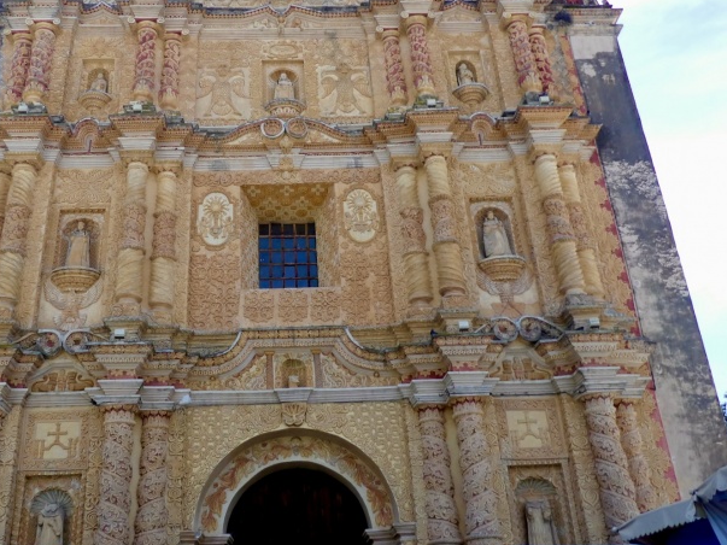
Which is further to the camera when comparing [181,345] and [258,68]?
[258,68]

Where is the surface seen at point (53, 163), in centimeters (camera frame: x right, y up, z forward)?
(-539, 190, 1273)

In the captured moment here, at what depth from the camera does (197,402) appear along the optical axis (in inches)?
437

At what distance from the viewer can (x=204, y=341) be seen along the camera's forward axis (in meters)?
11.6

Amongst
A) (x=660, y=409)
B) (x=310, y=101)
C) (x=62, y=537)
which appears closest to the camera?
(x=62, y=537)

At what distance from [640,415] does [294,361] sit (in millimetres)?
5266

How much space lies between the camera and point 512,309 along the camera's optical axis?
12.3 metres

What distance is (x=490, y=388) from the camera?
36.9 ft

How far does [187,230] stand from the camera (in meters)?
12.4

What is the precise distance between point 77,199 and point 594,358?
872cm

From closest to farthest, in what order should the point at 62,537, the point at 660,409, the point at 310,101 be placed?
1. the point at 62,537
2. the point at 660,409
3. the point at 310,101

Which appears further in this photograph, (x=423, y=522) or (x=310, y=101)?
(x=310, y=101)

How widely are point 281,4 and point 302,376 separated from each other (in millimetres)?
7765

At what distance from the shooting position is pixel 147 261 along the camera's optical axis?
1189cm

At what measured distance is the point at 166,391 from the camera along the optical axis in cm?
1085

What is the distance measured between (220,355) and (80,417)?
7.35ft

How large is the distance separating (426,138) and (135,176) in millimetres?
5005

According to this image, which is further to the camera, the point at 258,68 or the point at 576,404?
the point at 258,68

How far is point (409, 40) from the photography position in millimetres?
14527

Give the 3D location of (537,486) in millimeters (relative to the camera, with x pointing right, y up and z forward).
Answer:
(2477, -3079, 11195)

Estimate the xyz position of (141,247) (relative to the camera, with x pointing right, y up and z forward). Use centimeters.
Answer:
(-353, 39, 1178)

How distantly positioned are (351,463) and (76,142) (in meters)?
7.30

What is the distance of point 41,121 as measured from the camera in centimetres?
1252
